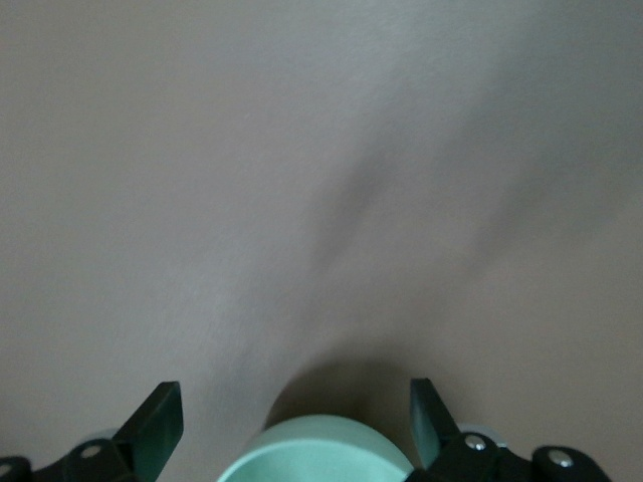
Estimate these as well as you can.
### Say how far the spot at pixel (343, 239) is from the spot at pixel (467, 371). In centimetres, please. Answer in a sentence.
A string stretched from the spot at pixel (343, 239) to the spot at pixel (467, 371) would measure 11.3 centimetres.

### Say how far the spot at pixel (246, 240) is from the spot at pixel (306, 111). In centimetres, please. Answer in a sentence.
A string stretched from the spot at pixel (246, 240) to the spot at pixel (306, 111) would measure 8.5 centimetres.

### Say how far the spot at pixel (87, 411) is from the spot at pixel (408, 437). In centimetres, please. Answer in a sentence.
A string stretched from the spot at pixel (87, 411) to the spot at pixel (408, 437) would measure 22.3 centimetres.

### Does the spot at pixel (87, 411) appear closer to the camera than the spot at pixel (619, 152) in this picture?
no

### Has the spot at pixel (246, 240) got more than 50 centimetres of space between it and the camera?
no

